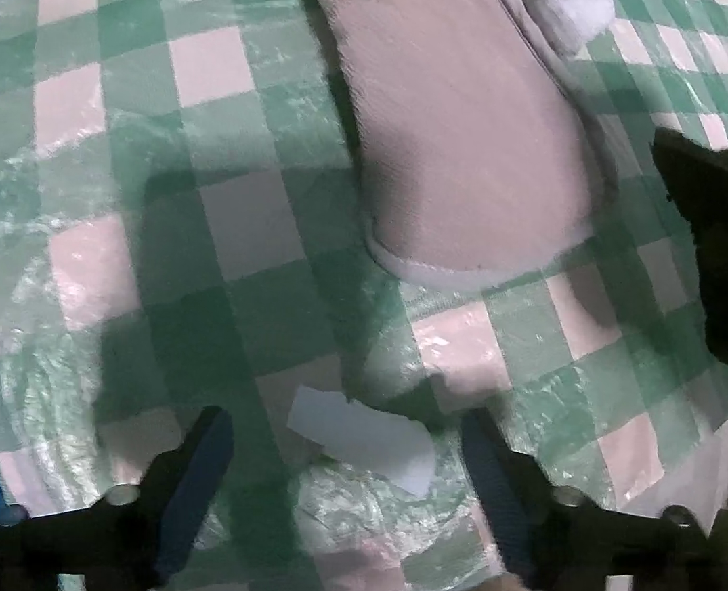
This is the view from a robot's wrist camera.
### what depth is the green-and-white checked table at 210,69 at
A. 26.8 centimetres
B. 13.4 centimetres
B

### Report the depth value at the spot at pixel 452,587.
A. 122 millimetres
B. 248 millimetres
A

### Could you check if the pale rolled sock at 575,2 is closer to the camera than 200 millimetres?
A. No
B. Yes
B

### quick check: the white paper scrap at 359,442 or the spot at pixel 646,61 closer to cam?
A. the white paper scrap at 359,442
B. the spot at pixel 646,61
A

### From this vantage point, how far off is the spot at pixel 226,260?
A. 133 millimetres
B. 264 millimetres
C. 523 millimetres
A

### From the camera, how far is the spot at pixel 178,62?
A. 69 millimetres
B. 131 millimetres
B

